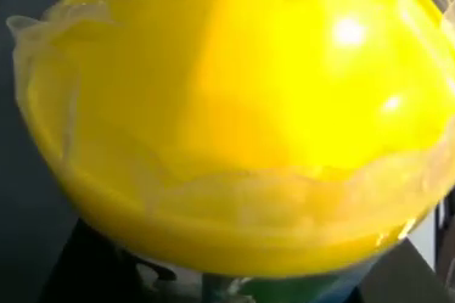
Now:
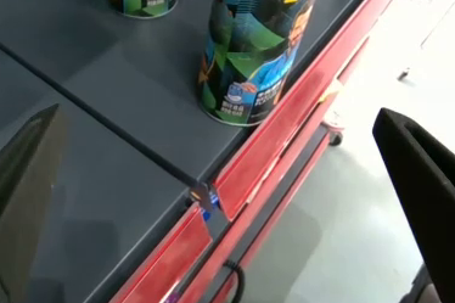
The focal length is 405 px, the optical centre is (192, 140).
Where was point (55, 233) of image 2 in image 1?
out of view
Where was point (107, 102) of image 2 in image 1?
out of view
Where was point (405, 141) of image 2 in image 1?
on the gripper
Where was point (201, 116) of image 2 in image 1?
out of view
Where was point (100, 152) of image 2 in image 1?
out of view
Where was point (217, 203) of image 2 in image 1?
out of view
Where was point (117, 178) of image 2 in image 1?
out of view
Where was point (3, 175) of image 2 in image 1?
on the gripper
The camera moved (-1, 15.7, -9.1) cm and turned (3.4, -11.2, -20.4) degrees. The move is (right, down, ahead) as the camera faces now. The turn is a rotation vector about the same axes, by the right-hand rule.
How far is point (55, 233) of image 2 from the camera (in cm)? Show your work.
Match in image 1: out of view, so can't triangulate
Estimated depth ≈ 24.8 cm
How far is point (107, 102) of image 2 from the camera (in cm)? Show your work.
Match in image 1: out of view, so can't triangulate
Estimated depth ≈ 31.1 cm
